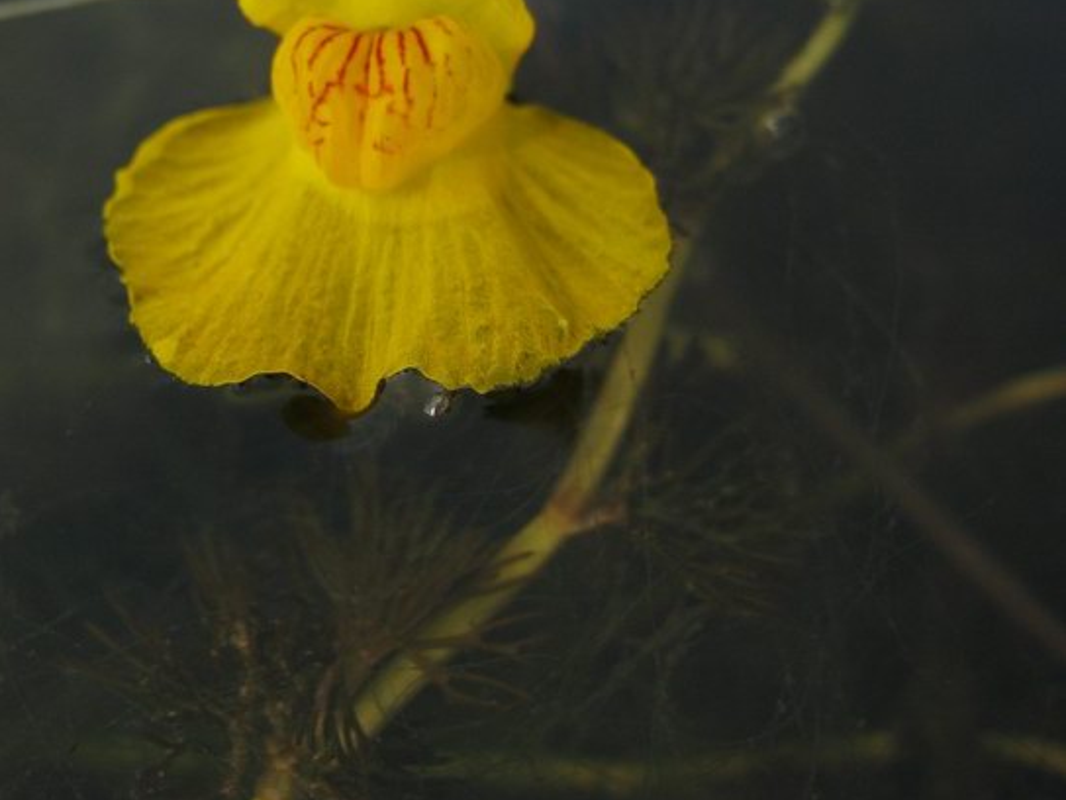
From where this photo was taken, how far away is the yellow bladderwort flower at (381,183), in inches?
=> 3.0
